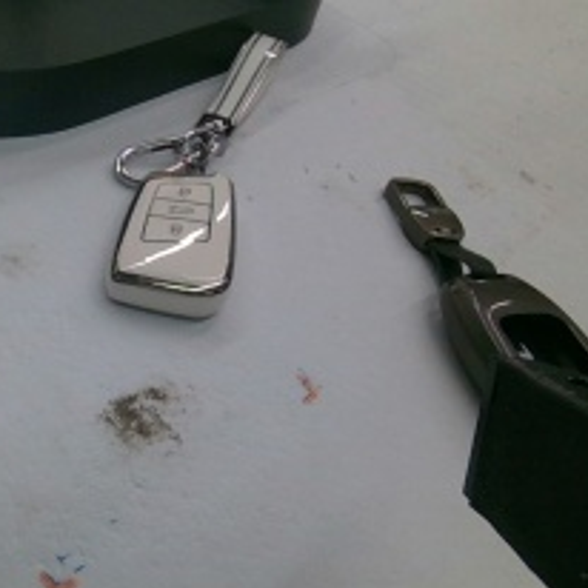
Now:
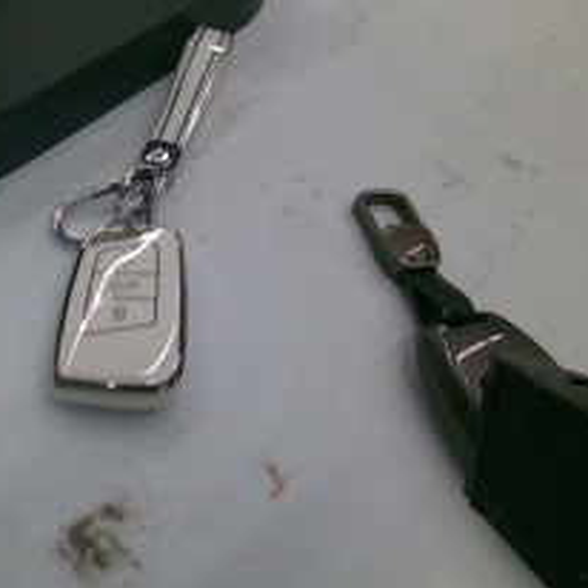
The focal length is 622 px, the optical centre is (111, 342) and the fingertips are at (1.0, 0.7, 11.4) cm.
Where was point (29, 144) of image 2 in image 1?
[100, 101]
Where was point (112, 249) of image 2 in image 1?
[171, 184]
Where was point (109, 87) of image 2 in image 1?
[169, 73]
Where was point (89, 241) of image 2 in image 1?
[149, 177]
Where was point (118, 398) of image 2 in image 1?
[168, 300]
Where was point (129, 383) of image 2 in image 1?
[180, 288]
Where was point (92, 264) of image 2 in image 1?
[153, 192]
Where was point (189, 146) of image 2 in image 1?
[241, 124]
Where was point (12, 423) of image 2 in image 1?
[68, 313]
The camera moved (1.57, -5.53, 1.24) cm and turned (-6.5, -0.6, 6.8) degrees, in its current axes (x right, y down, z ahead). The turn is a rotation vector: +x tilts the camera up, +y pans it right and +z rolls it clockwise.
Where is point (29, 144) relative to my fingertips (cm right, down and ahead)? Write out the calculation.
Same point in image 1: (100, 101)
Lens distortion: small
Corrected for the turn = (100, 101) rotated by (6.5, 0.6, -6.8) degrees = (72, 19)
Disparity in y = 19 - 144 = -125 px
Pixels from centre = 19 - 342 = -323 px
Depth = (focal length * move down - pixels from centre * move ahead) / disparity = (622 * (-5.53) - (-323) * 1.24) / (-125) = (-3439.66 - (-400.52)) / (-125) = -3039.14 / (-125) = 24.3 cm
Right of the camera = (x - centre x) * depth / focal length = (29 - 111) * 24.3 / 622 = -3.2 cm
Down from the camera = (y - centre y) * depth / focal length = (144 - 342) * 24.3 / 622 = -7.7 cm
Offset = (right, down, depth) - fingertips = (-3.2, -7.7, 24.3) - (1.0, 0.7, 11.4) = (-4.2, -8.4, 12.9) cm
Between the fingers? no
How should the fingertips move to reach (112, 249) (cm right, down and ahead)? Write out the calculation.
Same point in image 1: (171, 184)
Lens distortion: small
Corrected for the turn = (171, 184) rotated by (6.5, 0.6, -6.8) degrees = (156, 100)
Disparity in y = 100 - 249 = -149 px
Pixels from centre = 100 - 342 = -242 px
Depth = (focal length * move down - pixels from centre * move ahead) / disparity = (622 * (-5.53) - (-242) * 1.24) / (-149) = (-3439.66 - (-300.08)) / (-149) = -3139.58 / (-149) = 21.1 cm
Right of the camera = (x - centre x) * depth / focal length = (112 - 111) * 21.1 / 622 = 0.0 cm
Down from the camera = (y - centre y) * depth / focal length = (249 - 342) * 21.1 / 622 = -3.2 cm
Offset = (right, down, depth) - fingertips = (0.0, -3.2, 21.1) - (1.0, 0.7, 11.4) = (-1.0, -3.9, 9.7) cm
Between the fingers? no
